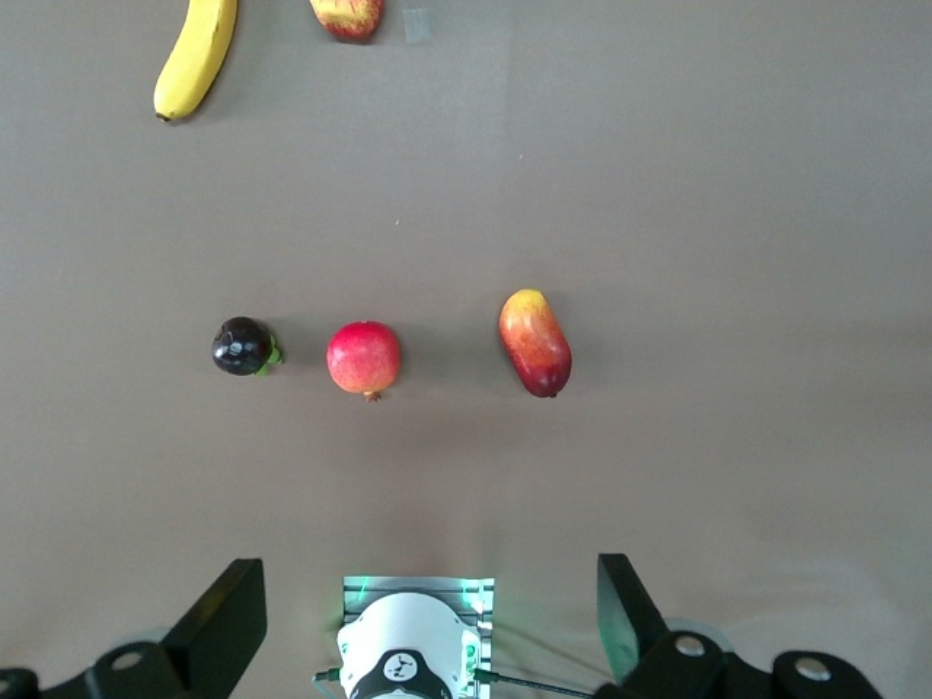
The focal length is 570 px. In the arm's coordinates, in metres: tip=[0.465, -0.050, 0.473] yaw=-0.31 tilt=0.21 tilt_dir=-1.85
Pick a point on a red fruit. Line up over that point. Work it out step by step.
Red fruit: pixel (364, 353)
Spot straight below the gripper: (456, 284)
Error right in the image ≈ -0.095 m
Error up in the image ≈ -0.057 m
Image right, in the arm's axes = (cos(yaw), sin(yaw)) = (cos(-0.31), sin(-0.31)) = (0.952, -0.305)
Image up, in the arm's axes = (-sin(yaw), cos(yaw)) = (0.305, 0.952)
Move = error right × image right + error up × image up = -0.095 × (0.952, -0.305) + (-0.057) × (0.305, 0.952) = (-0.108, -0.025) m
Goal = tip + move = (0.465, -0.050) + (-0.108, -0.025) = (0.357, -0.075) m
Length of the move = √((-0.108)² + (-0.025)²) = 0.111 m
Lined up before moving (within 0.02 m)? 0.111 ≥ 0.02, so no
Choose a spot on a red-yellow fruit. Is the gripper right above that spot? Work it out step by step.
Red-yellow fruit: pixel (529, 328)
Spot straight below the gripper: (456, 284)
Error right in the image ≈ 0.074 m
Error up in the image ≈ -0.037 m
Image right, in the arm's axes = (cos(yaw), sin(yaw)) = (cos(-0.31), sin(-0.31)) = (0.952, -0.305)
Image up, in the arm's axes = (-sin(yaw), cos(yaw)) = (0.305, 0.952)
Move = error right × image right + error up × image up = 0.074 × (0.952, -0.305) + (-0.037) × (0.305, 0.952) = (0.059, -0.058) m
Goal = tip + move = (0.465, -0.050) + (0.059, -0.058) = (0.524, -0.108) m
Length of the move = √(0.059² + (-0.058)²) = 0.083 m
Lined up (within 0.02 m)? 0.083 ≥ 0.02, so no
